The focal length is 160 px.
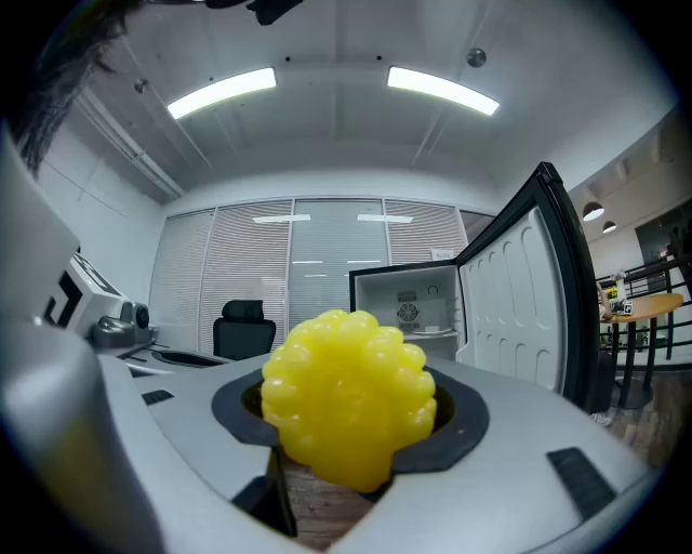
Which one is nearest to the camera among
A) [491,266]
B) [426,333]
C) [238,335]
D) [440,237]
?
[491,266]

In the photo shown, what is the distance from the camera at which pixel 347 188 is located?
76.05 inches

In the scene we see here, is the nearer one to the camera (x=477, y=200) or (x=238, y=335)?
(x=238, y=335)

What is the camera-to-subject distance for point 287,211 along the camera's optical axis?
1.861 metres

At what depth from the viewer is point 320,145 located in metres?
2.043

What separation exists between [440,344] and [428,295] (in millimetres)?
225

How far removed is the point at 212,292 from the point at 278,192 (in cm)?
149.4

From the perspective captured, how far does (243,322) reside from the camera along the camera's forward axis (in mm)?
1097

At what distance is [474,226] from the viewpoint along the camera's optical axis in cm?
203.0

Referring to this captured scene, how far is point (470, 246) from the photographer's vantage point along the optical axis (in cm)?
35.1

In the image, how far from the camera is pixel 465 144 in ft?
5.786

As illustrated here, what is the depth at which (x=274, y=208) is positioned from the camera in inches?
73.33

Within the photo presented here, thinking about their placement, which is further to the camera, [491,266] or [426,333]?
[426,333]

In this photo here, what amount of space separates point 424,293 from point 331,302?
3.656ft

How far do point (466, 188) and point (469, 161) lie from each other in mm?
652

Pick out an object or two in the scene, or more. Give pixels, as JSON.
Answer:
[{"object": "corn", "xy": [349, 398]}]

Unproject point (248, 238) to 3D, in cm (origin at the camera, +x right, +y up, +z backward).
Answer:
(-118.5, 41.8, -177.7)

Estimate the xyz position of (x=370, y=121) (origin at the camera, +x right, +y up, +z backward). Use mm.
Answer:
(324, 2056, -1734)
